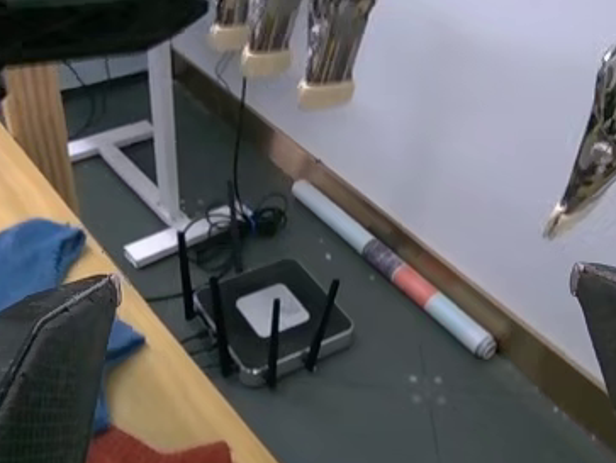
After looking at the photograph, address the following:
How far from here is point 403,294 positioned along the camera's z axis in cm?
134.4

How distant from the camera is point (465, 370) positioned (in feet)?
3.949

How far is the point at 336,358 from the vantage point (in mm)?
1203

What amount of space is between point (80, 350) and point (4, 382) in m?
0.021

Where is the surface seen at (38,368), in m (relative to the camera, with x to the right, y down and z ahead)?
(-0.030, 0.015, 0.074)

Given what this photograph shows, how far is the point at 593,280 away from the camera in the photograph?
10.4 cm

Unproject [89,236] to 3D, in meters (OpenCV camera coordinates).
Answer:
(-0.142, 0.003, 0.426)

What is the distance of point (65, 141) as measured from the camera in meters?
0.559

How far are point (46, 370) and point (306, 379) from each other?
1112mm

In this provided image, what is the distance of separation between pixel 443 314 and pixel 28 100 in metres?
0.922

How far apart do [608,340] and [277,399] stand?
3.488 ft

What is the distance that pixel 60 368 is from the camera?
8.0 cm

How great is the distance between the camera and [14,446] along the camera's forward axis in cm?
6.7

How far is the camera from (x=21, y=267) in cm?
39.5

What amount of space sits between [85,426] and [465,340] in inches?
47.02

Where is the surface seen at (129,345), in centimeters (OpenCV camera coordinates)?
(-9.6, 6.1, 35.6)

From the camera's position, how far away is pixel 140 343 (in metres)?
0.360
